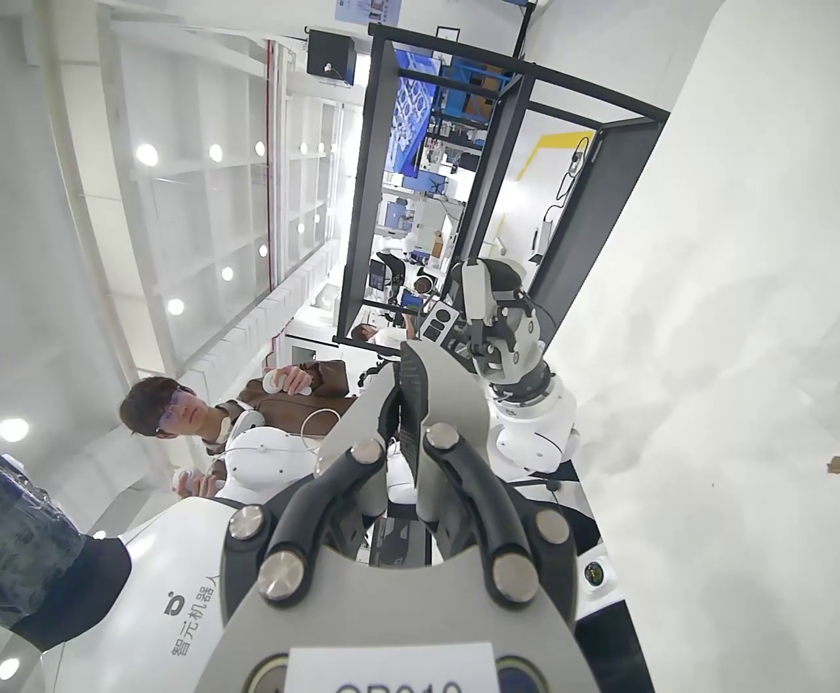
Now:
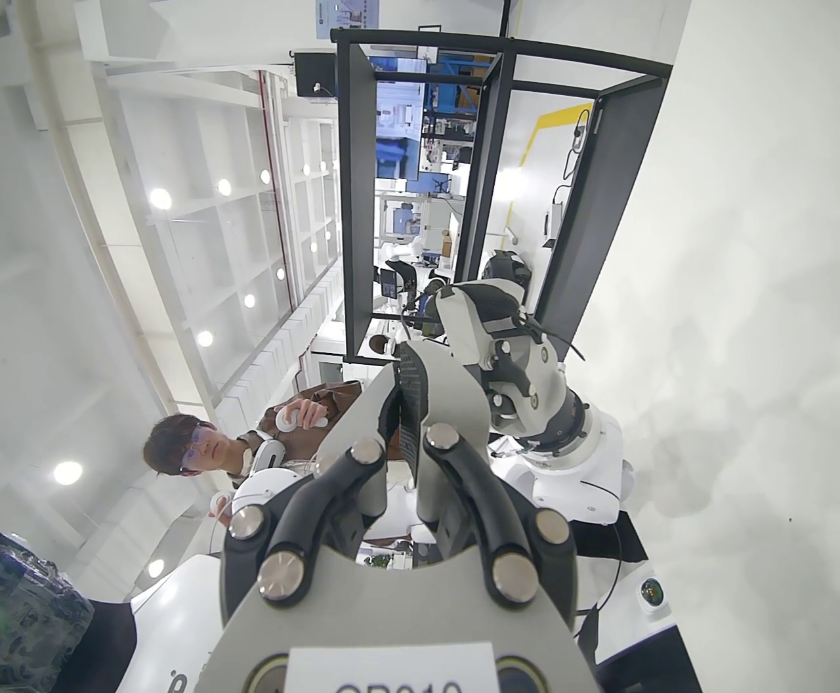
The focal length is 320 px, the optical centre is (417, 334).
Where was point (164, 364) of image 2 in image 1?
[129, 327]
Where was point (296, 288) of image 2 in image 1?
[277, 267]
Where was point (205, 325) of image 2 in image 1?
[177, 293]
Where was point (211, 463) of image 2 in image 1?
[188, 427]
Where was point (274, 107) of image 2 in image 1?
[279, 79]
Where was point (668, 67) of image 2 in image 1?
[665, 113]
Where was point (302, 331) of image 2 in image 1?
[279, 313]
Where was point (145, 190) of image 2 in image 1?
[132, 144]
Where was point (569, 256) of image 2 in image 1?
[554, 269]
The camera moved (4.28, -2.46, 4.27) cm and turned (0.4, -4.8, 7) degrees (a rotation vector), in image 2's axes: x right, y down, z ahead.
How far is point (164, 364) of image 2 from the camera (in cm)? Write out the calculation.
In image 1: (129, 327)
Lens distortion: too large to triangulate
Depth by eye ≈ 298.7 cm
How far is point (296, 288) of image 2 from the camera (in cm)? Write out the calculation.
In image 1: (277, 267)
Lens distortion: small
Corrected for the turn = (277, 267) rotated by (-0.4, 4.8, -7) degrees = (301, 287)
Shift in x = 301 - 296 = 5 px, too small to triangulate
Depth by eye ≈ 484.9 cm
